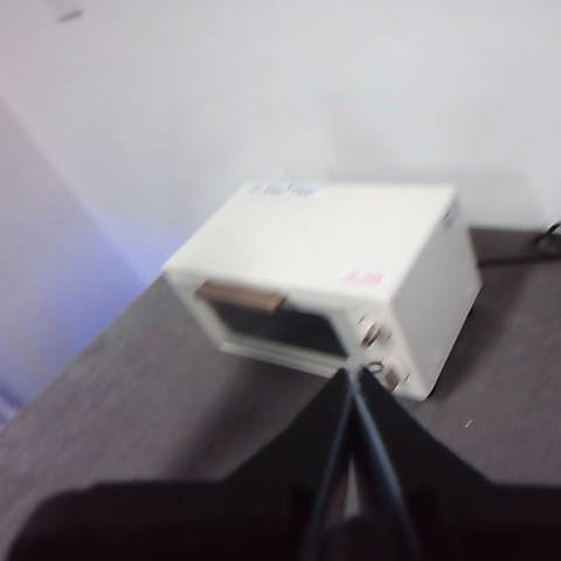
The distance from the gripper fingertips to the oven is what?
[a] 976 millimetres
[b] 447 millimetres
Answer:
[b]
